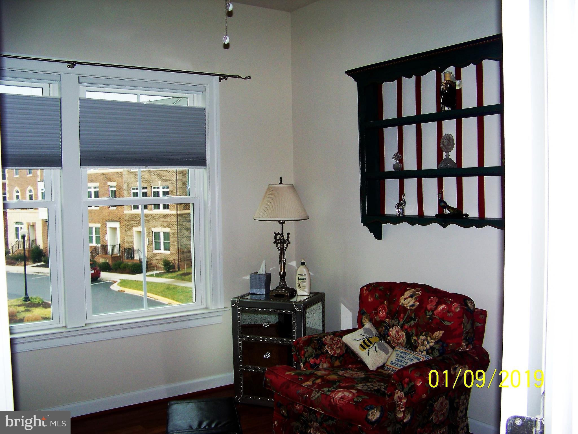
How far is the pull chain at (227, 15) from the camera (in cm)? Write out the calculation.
Opposite edges: (229, 0), (226, 48)
True size ≈ 17.1 cm
Size in pixels = √((229 - 226)² + (48 - 0)²) = 48 px
Focal length ≈ 600 px
Depth = focal length · true size / size in pixels = 600 · 17.1 / 48 = 213.8 cm
